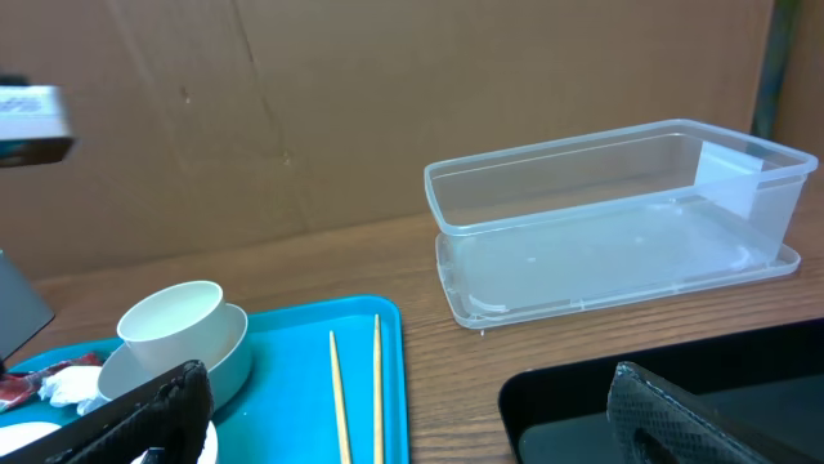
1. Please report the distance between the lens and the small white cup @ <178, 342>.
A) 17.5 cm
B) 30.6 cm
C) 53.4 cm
B
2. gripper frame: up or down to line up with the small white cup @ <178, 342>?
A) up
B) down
B
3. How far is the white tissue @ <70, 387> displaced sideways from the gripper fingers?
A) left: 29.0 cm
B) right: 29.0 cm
A
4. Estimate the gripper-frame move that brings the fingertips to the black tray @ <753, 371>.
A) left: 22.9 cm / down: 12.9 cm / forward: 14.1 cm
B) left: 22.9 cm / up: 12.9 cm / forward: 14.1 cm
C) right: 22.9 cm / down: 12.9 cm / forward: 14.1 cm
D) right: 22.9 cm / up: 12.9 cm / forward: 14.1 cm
C
